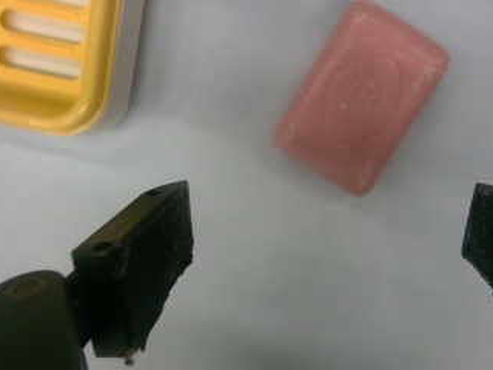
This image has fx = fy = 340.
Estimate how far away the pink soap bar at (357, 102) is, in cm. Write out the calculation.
Physical size ≈ 7.6 cm
Edges: (315, 172), (406, 23)
Size in the image = √((406 − 315)² + (172 − 23)²) = 175 px
Depth = focal length × physical size / size in the image = 340 × 7.6 / 175 = 14.8 cm
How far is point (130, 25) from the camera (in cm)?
15.2
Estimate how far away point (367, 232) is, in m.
0.186
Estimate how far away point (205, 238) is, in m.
0.187
